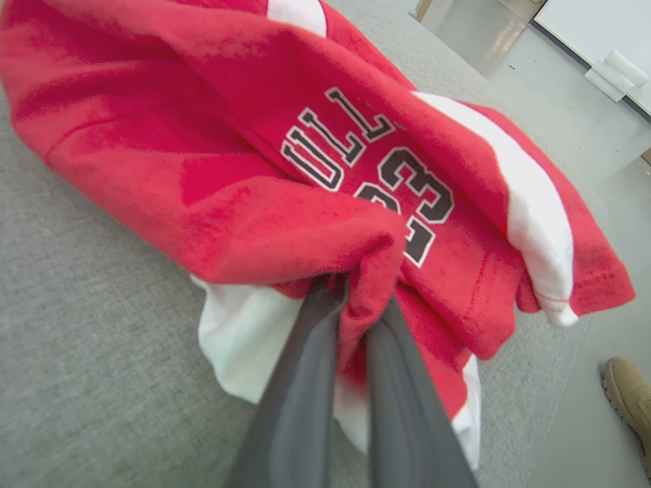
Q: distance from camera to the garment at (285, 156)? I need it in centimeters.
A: Roughly 11.8 cm.
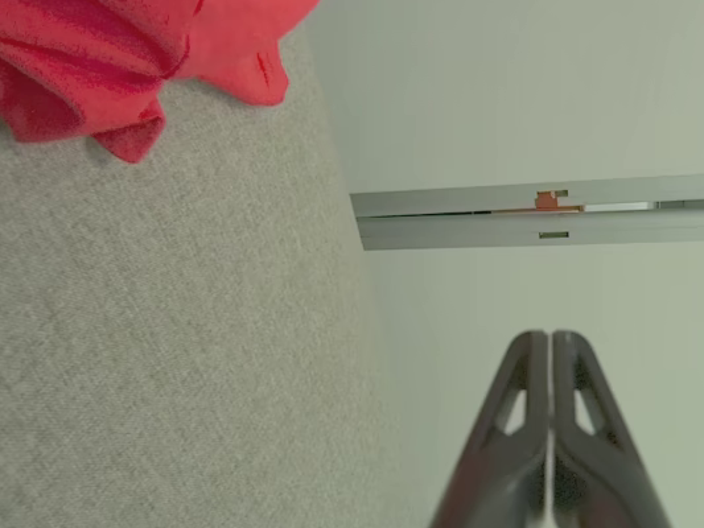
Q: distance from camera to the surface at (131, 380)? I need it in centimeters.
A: Roughly 22.8 cm.
